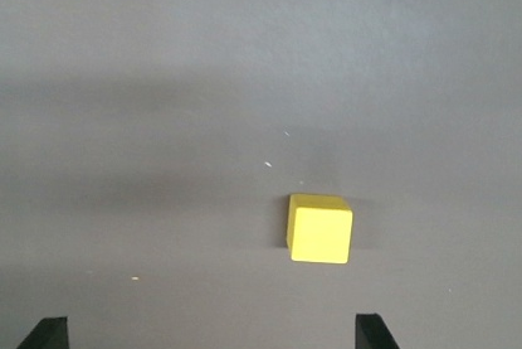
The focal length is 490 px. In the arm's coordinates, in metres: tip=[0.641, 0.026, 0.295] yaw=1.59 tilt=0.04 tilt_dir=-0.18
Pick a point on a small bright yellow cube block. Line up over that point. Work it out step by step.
Small bright yellow cube block: at (321, 219)
Going straight down, the gripper lands at: (232, 160)
Gap right in the picture ≈ 0.076 m
Gap up in the picture ≈ -0.043 m
Picture right, in the arm's axes = (cos(yaw), sin(yaw)) = (cos(1.59), sin(1.59)) = (-0.019, 1.000)
Picture up, in the arm's axes = (-sin(yaw), cos(yaw)) = (-1.000, -0.019)
Move = gap right × picture right + gap up × picture up = 0.076 × (-0.019, 1.000) + (-0.043) × (-1.000, -0.019) = (0.042, 0.077) m
Goal = tip + move = (0.641, 0.026) + (0.042, 0.077) = (0.683, 0.103) m
Distance to move = √(0.042² + 0.077²) = 0.088 m
Lined up before the move (within 0.02 m)? 0.088 ≥ 0.02, so no
